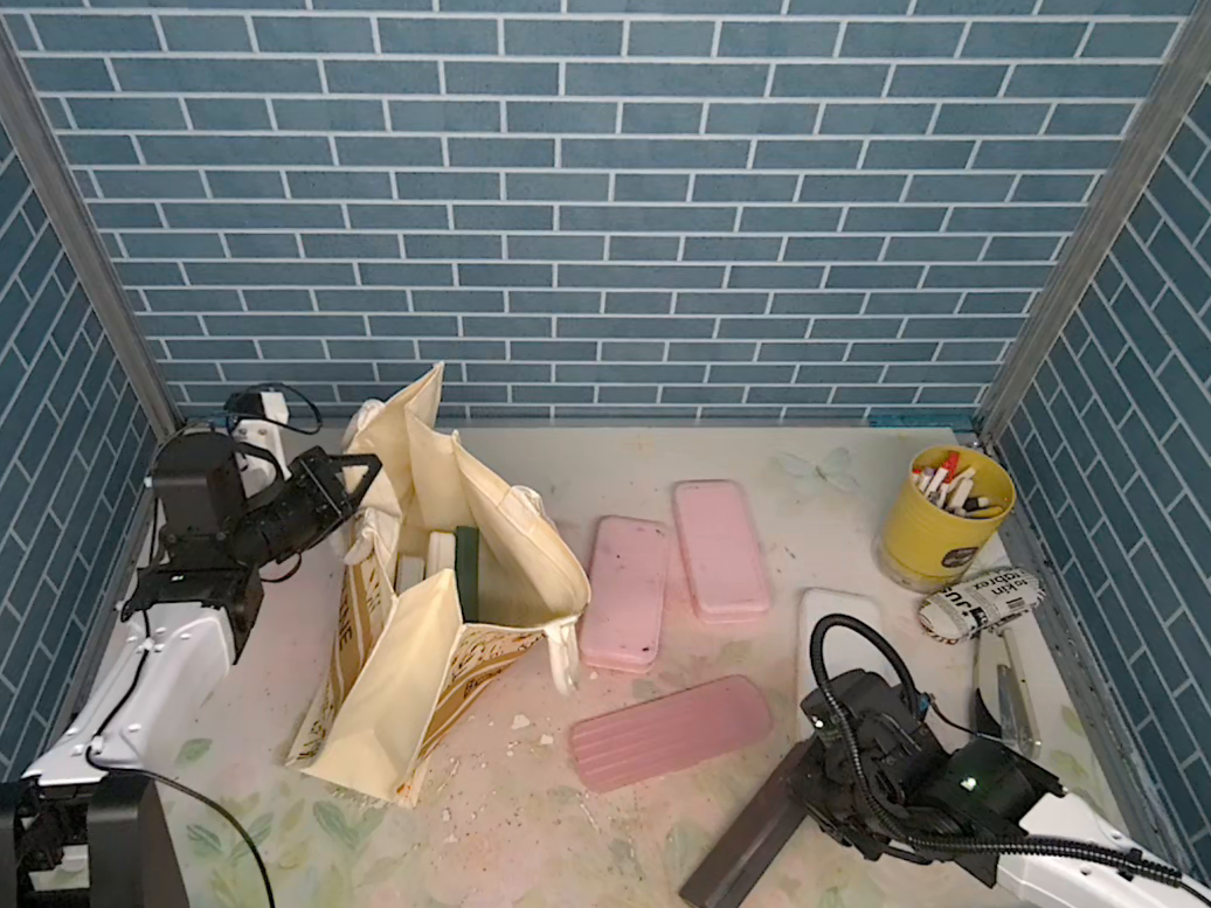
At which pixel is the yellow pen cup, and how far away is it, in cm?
(950, 501), 101.5 cm
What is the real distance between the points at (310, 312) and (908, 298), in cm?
77.6
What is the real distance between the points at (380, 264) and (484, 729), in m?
0.575
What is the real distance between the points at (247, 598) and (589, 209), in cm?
61.9
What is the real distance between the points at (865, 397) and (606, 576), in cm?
50.3
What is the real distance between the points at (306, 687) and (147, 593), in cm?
37.2
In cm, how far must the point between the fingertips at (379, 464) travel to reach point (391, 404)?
5.9
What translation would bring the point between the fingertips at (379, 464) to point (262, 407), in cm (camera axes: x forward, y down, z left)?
-6.0, -4.9, 9.4
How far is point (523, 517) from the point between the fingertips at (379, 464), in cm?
15.2
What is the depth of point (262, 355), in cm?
118.4
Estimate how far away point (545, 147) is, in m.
0.954
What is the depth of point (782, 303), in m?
1.111
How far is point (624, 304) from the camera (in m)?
1.113
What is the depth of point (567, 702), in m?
0.959
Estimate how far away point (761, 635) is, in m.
1.019
